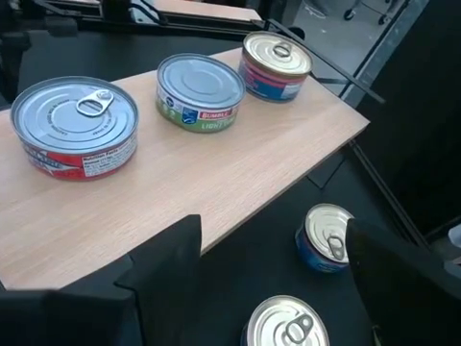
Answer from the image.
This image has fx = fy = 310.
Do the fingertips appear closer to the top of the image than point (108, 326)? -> Yep.
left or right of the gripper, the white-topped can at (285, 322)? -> Easy: right.
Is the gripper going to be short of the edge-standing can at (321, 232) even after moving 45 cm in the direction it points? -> Nope
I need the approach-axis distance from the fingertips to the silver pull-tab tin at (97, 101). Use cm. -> Roughly 15.8 cm ahead of the tips.
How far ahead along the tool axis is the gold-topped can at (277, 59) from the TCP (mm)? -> 282 mm forward.
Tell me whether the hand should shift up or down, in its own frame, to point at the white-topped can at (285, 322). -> In the gripper's own frame, pointing straight at the white-topped can at (285, 322) requires the gripper to move down.
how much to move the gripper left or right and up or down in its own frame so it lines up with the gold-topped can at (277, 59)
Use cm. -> To line the gripper up with the gold-topped can at (277, 59) in its own frame, it should move 2.3 cm to the right and 5.5 cm up.
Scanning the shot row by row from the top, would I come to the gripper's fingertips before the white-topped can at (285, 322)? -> Yep.
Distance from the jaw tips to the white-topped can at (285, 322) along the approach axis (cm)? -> Estimated 14.6 cm.
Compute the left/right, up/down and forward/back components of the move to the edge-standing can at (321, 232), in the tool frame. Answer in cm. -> Shift 8.4 cm to the right, 15.3 cm down and 25.3 cm forward.
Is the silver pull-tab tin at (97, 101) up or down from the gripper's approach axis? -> It's up in the gripper's frame.
